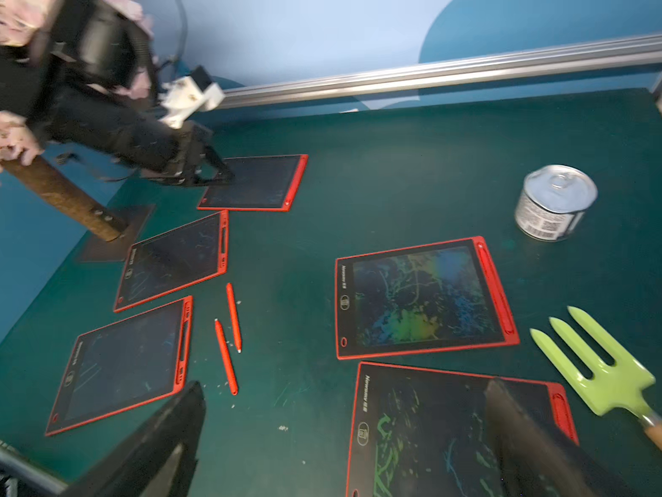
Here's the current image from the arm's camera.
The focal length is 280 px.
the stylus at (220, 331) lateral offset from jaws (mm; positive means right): -187
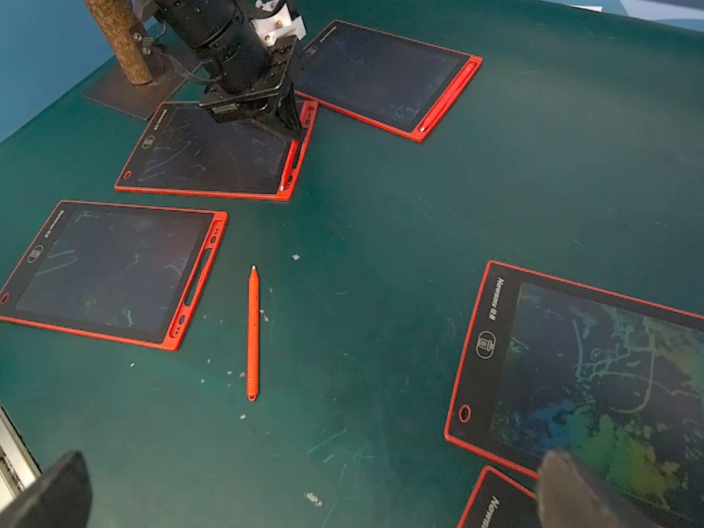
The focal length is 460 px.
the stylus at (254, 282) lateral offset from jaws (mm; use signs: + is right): -49
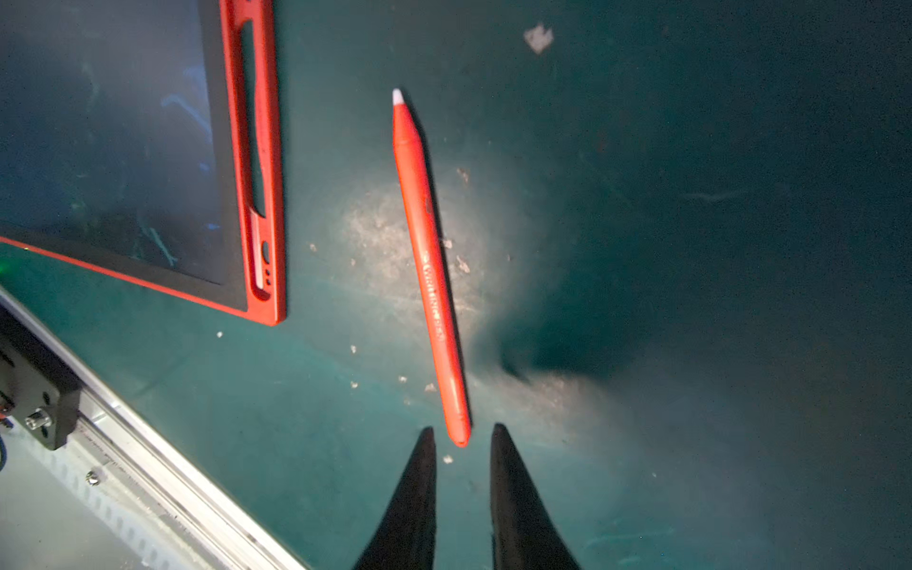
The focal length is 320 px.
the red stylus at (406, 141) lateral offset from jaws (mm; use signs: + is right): -16
